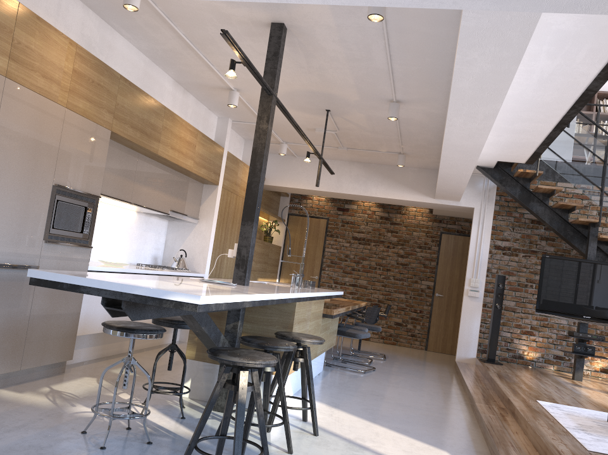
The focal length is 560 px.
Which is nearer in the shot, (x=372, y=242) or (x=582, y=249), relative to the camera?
(x=582, y=249)

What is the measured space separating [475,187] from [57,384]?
6.29 meters

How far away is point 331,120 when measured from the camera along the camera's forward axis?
6508 millimetres

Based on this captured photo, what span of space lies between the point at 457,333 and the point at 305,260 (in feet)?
9.89

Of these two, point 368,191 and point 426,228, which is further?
point 426,228

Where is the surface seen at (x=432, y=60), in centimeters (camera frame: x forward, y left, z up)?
(446, -102, 133)

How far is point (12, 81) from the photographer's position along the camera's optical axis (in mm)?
3515

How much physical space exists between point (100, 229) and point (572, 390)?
17.5ft

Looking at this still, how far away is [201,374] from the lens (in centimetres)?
422

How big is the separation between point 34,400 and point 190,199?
349cm

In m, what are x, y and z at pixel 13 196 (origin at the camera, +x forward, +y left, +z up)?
(3.64, 1.88, 0.20)

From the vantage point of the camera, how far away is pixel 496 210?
819 cm

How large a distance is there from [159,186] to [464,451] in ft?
12.9

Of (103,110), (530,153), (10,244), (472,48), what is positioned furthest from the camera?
(530,153)

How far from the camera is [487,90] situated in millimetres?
3720

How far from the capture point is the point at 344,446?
3564 mm

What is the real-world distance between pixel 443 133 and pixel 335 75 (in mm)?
1918

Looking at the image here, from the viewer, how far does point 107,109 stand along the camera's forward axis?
4539mm

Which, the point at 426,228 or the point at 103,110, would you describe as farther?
the point at 426,228

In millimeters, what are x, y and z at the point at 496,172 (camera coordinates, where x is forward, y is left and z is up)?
(7801, -2673, 760)

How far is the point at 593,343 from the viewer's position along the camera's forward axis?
25.4 ft

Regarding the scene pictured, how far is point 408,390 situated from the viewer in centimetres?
580

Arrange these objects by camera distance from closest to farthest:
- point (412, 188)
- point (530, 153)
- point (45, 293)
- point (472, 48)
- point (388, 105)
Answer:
point (472, 48) → point (45, 293) → point (388, 105) → point (530, 153) → point (412, 188)
